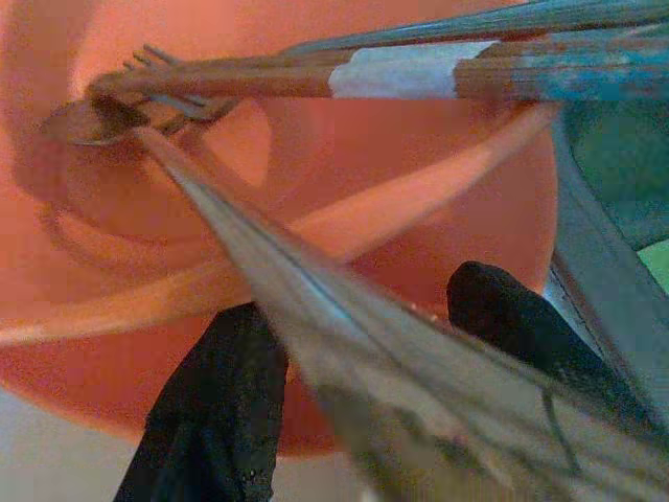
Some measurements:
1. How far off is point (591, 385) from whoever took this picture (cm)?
About 6.2cm from the camera.
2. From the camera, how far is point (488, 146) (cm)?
7.7cm.
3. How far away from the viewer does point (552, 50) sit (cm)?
It's about 7.1cm away.
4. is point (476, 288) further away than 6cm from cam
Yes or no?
yes
